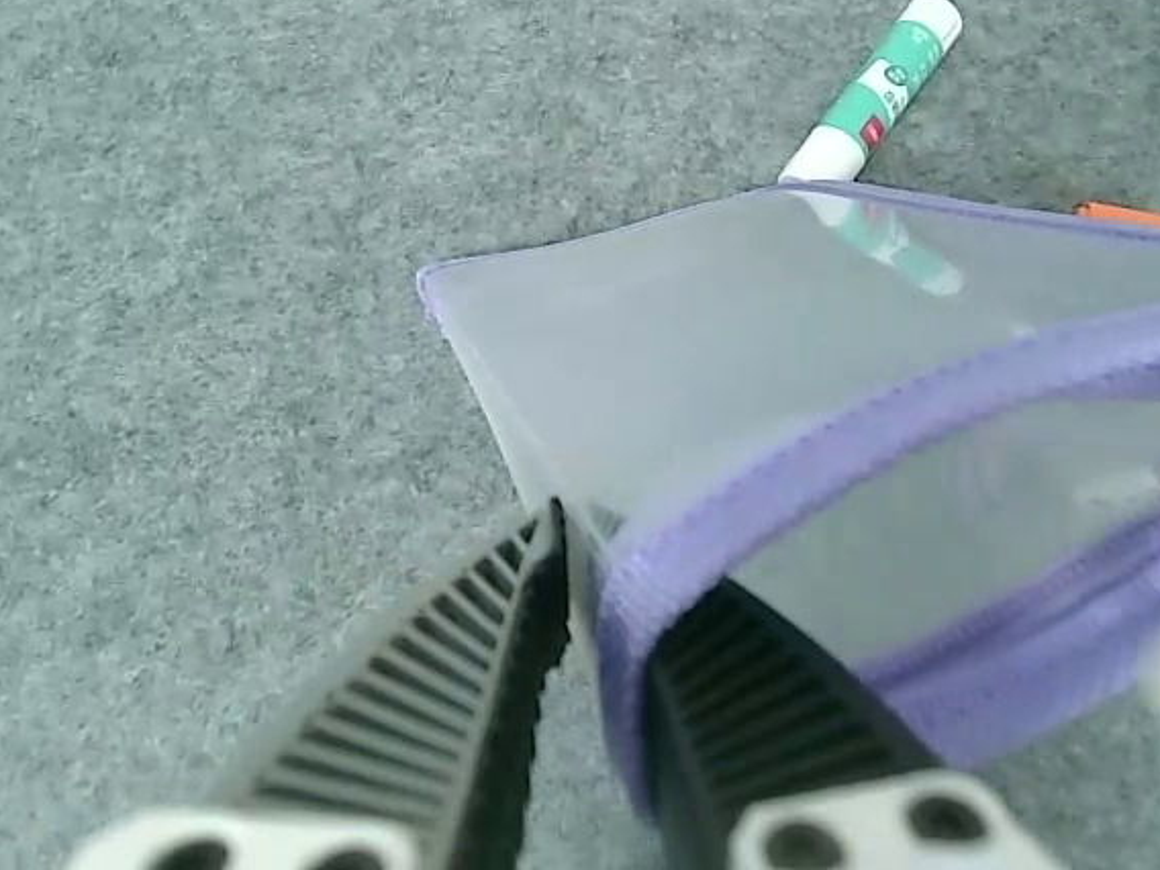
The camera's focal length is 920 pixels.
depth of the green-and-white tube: 11.6 inches
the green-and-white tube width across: 0.7 inches
